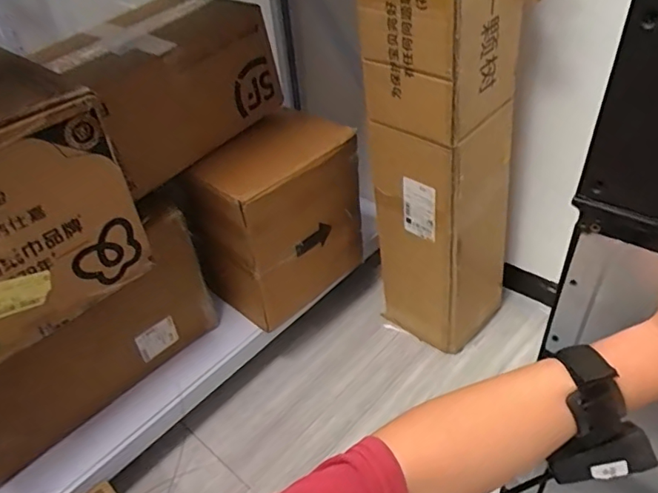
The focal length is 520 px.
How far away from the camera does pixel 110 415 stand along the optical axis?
103.7cm

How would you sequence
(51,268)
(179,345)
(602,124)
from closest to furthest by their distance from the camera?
(602,124) < (51,268) < (179,345)

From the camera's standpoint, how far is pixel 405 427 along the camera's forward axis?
0.350m

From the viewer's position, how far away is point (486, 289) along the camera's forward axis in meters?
1.205

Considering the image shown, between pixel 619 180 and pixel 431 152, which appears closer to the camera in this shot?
pixel 619 180

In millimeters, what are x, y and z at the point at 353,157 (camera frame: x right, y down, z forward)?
(52, -188, 1088)

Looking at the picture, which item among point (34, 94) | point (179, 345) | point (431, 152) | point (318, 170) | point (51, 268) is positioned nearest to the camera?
point (34, 94)

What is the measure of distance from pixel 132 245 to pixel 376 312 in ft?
2.366

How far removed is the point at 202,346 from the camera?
1147 millimetres

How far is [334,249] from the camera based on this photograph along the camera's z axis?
1148mm

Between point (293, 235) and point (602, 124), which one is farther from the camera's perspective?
point (293, 235)

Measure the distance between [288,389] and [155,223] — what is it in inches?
19.51

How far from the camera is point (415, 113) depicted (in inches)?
35.38

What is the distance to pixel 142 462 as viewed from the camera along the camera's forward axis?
1.086 metres

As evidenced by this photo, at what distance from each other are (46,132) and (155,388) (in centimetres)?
59.1

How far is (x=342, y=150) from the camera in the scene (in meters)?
1.067

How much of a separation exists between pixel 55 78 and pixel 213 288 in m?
0.517

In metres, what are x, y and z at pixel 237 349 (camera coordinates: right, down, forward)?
(-0.202, 0.227, 1.139)

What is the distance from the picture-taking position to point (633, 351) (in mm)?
363

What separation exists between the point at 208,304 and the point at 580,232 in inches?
35.10

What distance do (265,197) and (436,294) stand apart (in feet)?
1.401

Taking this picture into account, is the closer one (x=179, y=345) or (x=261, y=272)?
(x=261, y=272)

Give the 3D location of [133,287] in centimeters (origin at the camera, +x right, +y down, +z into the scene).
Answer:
(-38.8, 8.1, 102.2)
